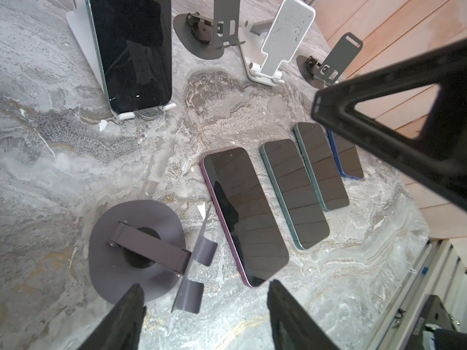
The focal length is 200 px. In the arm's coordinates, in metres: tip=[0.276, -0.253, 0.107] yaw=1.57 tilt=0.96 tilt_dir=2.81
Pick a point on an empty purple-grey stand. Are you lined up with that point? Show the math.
Empty purple-grey stand: at (110, 242)
Going straight down, the gripper lands at: (158, 285)
Gap right in the image ≈ -0.045 m
Gap up in the image ≈ 0.031 m
Image right, in the arm's axes = (cos(yaw), sin(yaw)) = (cos(1.57), sin(1.57)) = (0.001, 1.000)
Image up, in the arm's axes = (-sin(yaw), cos(yaw)) = (-1.000, 0.001)
Move = gap right · image right + gap up · image up = -0.045 · (0.001, 1.000) + 0.031 · (-1.000, 0.001) = (-0.031, -0.045) m
Target = tip + move = (0.276, -0.253) + (-0.031, -0.045) = (0.245, -0.298) m
Length of the move = √((-0.031)² + (-0.045)²) = 0.055 m
Lined up (within 0.02 m)? 0.055 ≥ 0.02, so no
